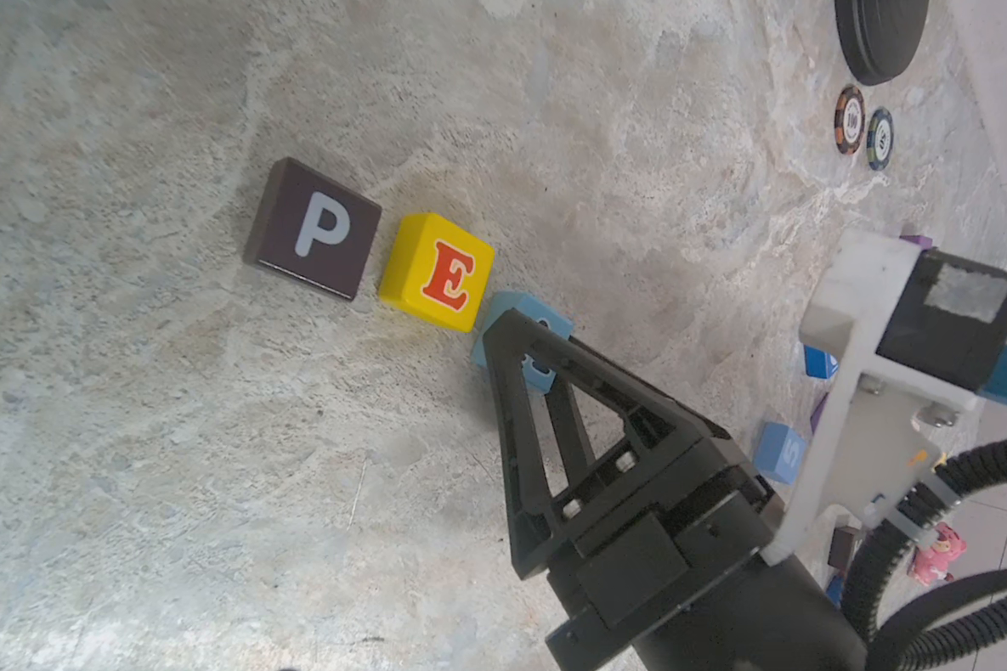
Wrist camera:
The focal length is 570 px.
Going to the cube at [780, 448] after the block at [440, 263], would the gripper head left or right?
Right

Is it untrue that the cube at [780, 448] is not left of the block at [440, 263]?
No

